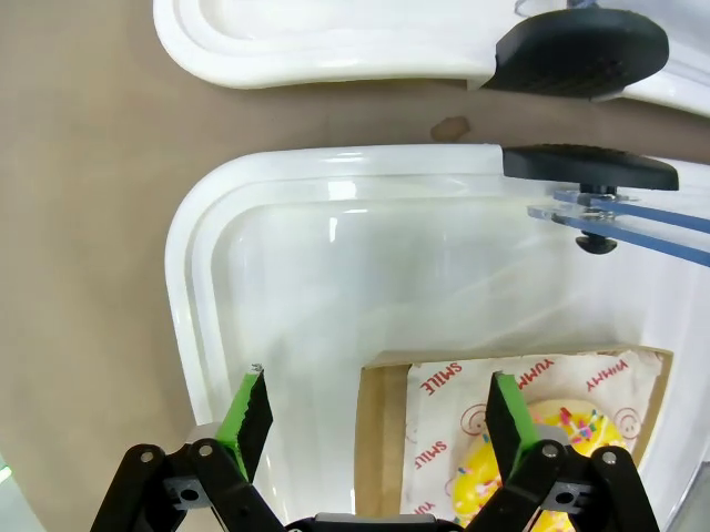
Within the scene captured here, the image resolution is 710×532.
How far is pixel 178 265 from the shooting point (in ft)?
0.474

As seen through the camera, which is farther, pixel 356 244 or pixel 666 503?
pixel 666 503

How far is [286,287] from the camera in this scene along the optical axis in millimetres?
168

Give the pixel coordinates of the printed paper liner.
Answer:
[443, 388]

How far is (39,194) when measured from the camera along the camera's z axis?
16.5cm

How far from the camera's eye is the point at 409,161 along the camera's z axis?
136 millimetres

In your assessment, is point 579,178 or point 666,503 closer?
point 579,178

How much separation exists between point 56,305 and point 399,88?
21.1cm

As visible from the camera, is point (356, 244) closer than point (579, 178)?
No

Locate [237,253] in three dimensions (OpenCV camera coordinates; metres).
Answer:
(-0.050, -0.008, 0.160)

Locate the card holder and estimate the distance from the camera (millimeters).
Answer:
(588, 170), 95 millimeters

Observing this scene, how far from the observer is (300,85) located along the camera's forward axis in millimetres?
154

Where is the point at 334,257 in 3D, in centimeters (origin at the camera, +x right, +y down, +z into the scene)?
(-1.1, -0.7, 16.4)

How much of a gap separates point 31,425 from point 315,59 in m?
0.296

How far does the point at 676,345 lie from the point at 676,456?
0.307ft

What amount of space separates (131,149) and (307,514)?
0.702 feet

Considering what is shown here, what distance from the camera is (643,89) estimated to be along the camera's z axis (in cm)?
12.3

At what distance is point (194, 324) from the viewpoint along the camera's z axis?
0.151 m

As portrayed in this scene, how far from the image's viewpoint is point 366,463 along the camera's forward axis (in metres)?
0.179
